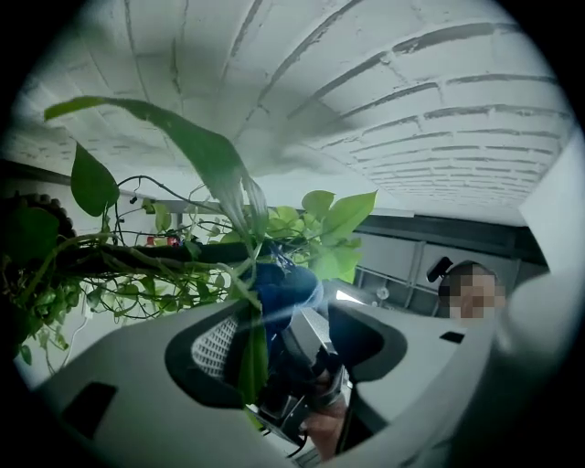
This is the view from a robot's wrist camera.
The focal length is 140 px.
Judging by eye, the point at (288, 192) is 103cm from the camera.
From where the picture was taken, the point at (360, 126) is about 23cm away.
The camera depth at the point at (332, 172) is 53cm.
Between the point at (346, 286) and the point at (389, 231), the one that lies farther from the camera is the point at (346, 286).
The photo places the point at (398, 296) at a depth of 193cm.
